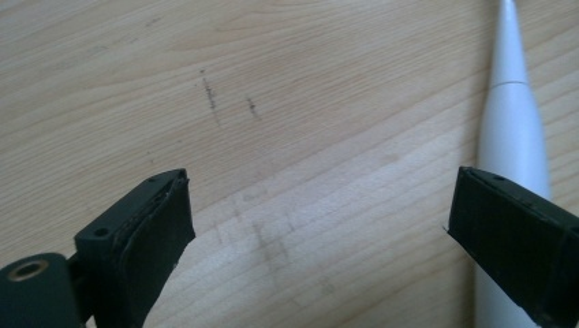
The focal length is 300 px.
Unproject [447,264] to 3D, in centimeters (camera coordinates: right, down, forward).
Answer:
(6.9, 4.4, 13.0)

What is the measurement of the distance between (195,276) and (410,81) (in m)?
0.150

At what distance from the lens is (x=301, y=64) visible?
0.567ft

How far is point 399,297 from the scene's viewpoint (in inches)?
5.04

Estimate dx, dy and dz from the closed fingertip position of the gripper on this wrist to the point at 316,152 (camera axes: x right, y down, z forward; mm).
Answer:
(4, -14, 41)

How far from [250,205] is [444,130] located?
0.105 meters

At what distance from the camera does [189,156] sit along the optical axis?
0.163 meters

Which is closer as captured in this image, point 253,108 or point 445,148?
point 445,148

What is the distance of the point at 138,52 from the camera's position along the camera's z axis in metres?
0.192

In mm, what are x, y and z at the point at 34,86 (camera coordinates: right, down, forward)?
(-168, -51, 194)

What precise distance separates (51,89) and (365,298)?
22.5 cm

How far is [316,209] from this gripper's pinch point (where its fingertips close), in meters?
0.035

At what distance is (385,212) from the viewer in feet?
0.460

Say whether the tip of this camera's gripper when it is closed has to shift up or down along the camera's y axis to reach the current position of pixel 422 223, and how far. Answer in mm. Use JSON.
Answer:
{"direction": "down", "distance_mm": 20}

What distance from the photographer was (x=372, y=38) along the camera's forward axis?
17.2cm

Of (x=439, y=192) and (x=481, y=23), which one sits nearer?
(x=439, y=192)

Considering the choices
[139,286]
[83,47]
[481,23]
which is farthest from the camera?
[83,47]

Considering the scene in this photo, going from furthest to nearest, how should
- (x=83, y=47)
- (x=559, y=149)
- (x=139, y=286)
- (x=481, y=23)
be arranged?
(x=83, y=47)
(x=481, y=23)
(x=559, y=149)
(x=139, y=286)

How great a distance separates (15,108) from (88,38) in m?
0.064

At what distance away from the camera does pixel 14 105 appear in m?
0.191

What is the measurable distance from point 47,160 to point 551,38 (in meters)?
0.292

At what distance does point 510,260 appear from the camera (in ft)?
0.242

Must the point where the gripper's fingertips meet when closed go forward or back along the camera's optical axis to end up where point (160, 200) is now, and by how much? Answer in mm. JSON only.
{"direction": "back", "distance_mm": 37}

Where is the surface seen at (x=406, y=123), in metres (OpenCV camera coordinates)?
(0.060, -0.021, 0.153)

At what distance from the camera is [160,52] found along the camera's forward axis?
0.621ft

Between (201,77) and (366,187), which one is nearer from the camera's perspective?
(366,187)

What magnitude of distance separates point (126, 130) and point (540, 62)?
0.759ft
